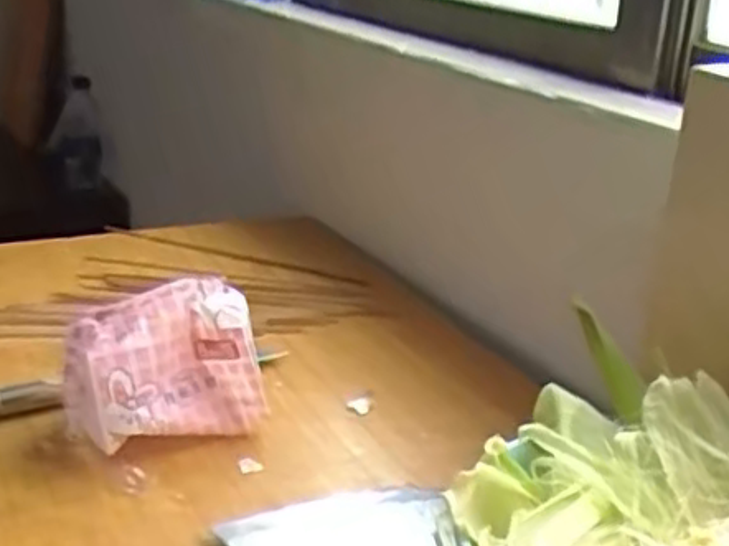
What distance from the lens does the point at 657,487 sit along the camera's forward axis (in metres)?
0.400

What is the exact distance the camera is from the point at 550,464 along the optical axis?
420 mm

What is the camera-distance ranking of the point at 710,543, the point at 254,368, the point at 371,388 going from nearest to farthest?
the point at 710,543
the point at 254,368
the point at 371,388

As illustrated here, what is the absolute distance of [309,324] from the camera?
0.693m

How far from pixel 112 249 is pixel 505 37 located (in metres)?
0.343

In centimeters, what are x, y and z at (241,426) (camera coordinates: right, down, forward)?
(-7.1, 8.9, 56.5)

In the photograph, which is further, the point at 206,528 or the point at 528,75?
the point at 528,75

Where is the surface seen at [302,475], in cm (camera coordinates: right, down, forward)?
(-3.4, 11.3, 54.3)

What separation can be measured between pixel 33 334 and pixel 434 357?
0.261m

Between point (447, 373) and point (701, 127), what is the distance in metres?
0.252

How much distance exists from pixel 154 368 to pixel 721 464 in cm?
28.5

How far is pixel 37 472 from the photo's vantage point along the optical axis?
52.7 centimetres

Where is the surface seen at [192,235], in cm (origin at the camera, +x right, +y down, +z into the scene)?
(-13.9, -3.0, 79.8)

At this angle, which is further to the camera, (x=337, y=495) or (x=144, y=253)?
(x=144, y=253)

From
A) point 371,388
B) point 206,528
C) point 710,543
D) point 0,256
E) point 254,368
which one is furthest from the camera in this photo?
point 0,256

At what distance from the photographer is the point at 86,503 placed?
1.664 ft

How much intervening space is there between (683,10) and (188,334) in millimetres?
353

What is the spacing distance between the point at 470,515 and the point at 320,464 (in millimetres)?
175

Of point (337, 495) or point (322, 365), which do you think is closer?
point (337, 495)

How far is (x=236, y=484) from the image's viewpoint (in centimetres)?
52.2

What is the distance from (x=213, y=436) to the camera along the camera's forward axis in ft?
1.835

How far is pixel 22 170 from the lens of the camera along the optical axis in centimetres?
109.2

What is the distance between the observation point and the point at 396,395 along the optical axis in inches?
24.29
